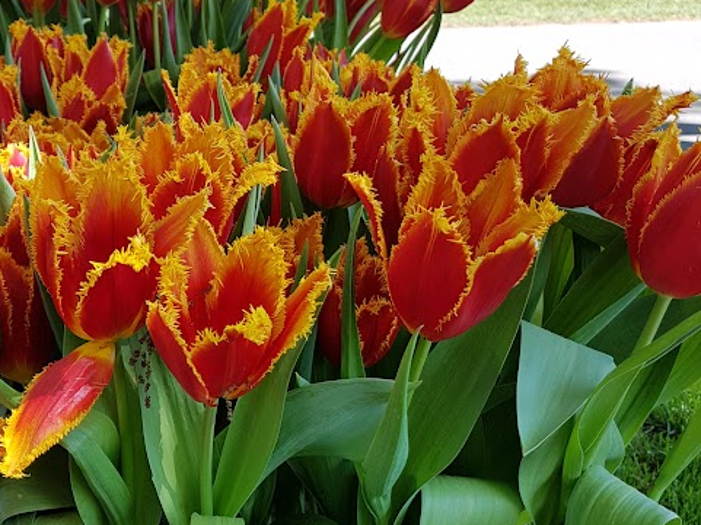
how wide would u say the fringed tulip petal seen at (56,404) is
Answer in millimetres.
About 40 millimetres.
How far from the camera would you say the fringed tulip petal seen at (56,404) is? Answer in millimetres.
About 1053 millimetres.
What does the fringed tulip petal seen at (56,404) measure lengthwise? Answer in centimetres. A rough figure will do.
About 11 centimetres.
